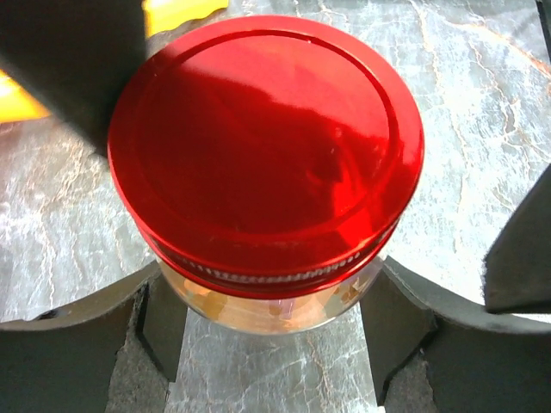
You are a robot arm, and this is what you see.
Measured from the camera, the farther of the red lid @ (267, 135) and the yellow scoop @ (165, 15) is the yellow scoop.
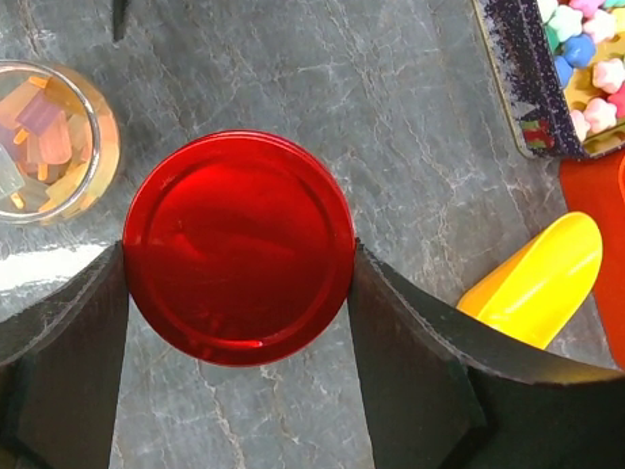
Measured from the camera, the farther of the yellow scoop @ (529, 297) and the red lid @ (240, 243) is the yellow scoop.
